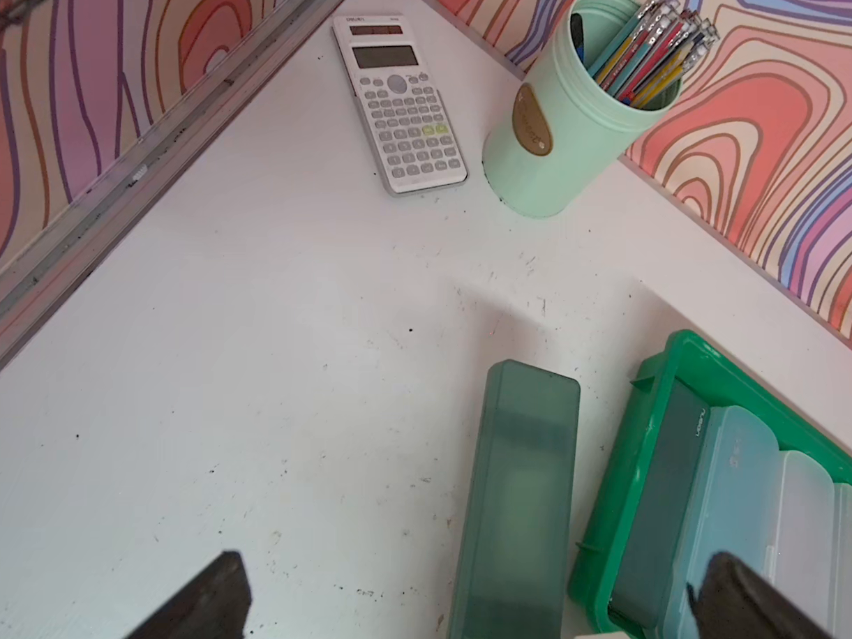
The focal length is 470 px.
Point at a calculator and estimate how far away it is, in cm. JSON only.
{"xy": [402, 107], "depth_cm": 43.1}
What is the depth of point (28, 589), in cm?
26.8
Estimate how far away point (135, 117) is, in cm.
38.3
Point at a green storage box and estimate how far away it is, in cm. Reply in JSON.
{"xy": [690, 361], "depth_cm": 44.0}
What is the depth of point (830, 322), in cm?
63.6
